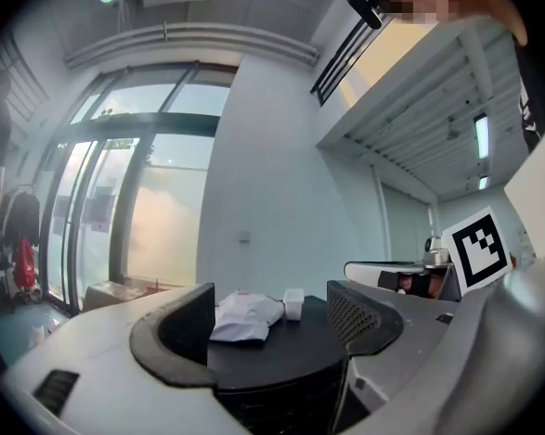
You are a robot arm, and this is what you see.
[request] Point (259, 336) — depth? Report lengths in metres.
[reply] 0.36
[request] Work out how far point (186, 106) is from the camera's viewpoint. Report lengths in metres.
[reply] 1.57
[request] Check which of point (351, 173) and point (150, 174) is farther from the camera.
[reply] point (351, 173)
